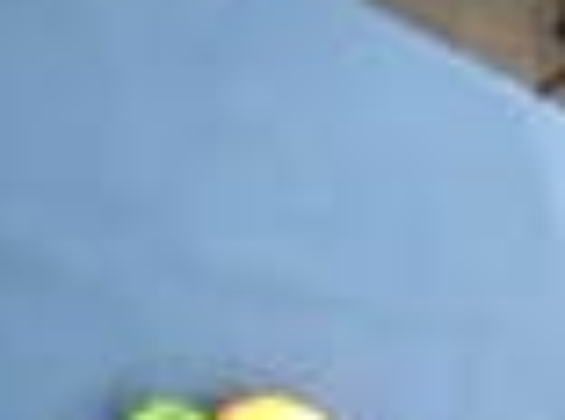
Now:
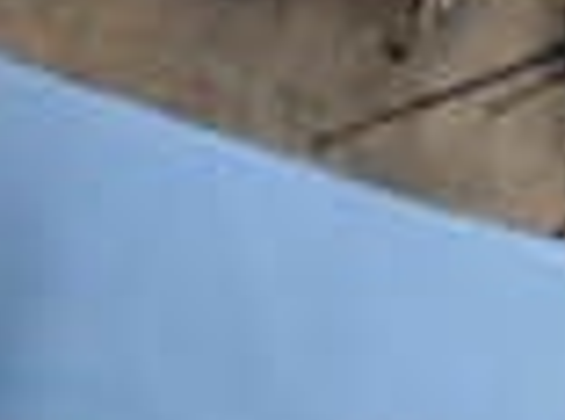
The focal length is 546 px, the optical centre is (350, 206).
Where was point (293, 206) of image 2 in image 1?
out of view
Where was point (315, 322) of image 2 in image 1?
[184, 109]
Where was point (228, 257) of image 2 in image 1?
[82, 16]
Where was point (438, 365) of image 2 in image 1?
[340, 190]
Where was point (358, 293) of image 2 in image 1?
[247, 83]
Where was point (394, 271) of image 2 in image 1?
[299, 66]
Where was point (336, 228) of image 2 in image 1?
[230, 1]
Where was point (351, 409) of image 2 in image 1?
[218, 225]
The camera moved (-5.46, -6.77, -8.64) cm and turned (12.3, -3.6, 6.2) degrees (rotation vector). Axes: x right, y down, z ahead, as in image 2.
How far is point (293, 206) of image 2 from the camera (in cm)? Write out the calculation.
In image 1: out of view, so can't triangulate
Estimated depth: about 43.8 cm
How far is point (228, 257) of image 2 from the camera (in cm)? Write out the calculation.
In image 1: (82, 16)
Lens distortion: too large to triangulate
Estimated depth: about 40.1 cm
